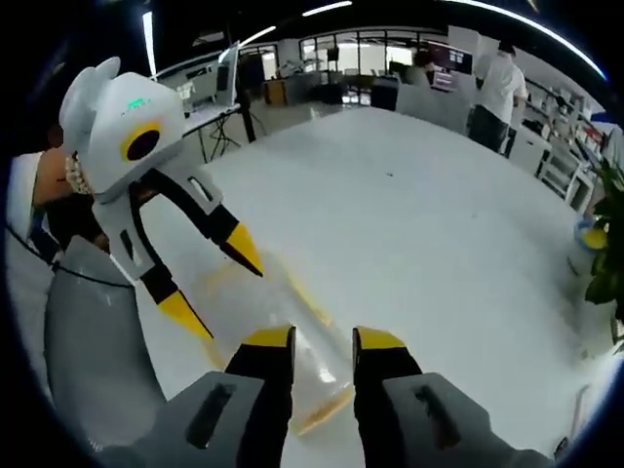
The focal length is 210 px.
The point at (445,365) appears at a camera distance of 0.179 meters.
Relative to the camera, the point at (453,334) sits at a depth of 0.202 meters.
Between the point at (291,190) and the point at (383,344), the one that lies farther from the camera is the point at (291,190).
